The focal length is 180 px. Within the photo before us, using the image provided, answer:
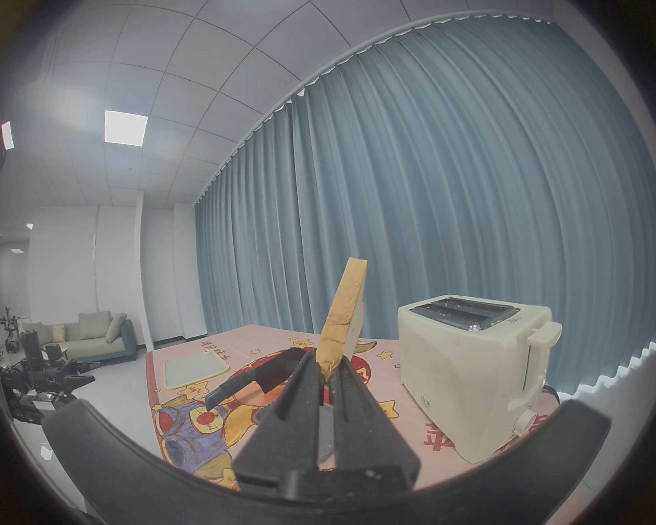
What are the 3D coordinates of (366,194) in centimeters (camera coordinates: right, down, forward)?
(24.4, -42.5, 106.1)

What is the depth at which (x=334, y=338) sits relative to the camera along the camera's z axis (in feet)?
0.270

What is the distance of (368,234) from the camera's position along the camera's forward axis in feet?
3.511

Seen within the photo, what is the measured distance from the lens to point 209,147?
6.229 ft

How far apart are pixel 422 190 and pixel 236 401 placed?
1.154 metres

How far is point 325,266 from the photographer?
1.285 metres

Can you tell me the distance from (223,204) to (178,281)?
198.4 cm

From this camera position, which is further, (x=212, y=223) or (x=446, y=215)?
(x=212, y=223)

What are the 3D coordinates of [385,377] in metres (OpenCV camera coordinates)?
(0.124, 0.247, 0.331)

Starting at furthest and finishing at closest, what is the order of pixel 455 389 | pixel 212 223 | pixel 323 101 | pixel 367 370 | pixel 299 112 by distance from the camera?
1. pixel 212 223
2. pixel 299 112
3. pixel 323 101
4. pixel 367 370
5. pixel 455 389

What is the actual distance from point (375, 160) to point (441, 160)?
0.404m

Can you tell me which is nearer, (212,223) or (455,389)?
(455,389)

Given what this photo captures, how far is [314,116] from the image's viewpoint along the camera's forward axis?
128.2cm

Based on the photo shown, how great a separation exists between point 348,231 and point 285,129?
1.309 m

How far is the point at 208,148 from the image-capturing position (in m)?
1.929

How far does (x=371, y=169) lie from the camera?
1.013 meters

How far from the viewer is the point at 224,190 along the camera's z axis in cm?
230.2
